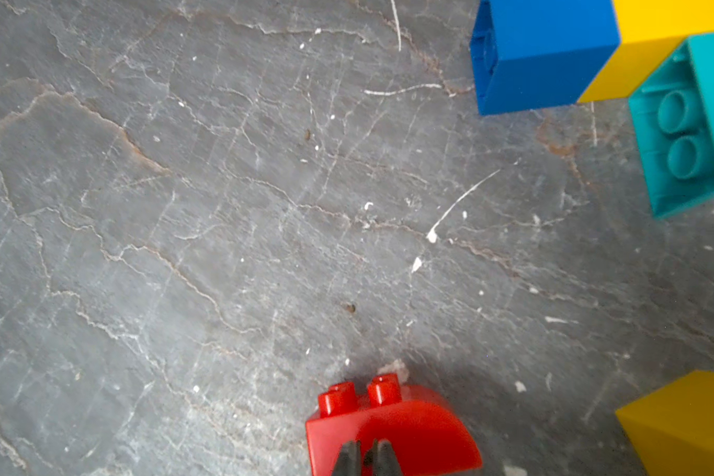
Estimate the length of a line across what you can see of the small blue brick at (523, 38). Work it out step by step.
Physical size: about 5.2 cm
Edges: (470, 46), (616, 26)
Size in pixels = sqrt((616 - 470)^2 + (46 - 26)^2) = 147 px
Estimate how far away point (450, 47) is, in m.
0.149
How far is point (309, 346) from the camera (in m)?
0.135
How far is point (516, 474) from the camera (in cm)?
12.0
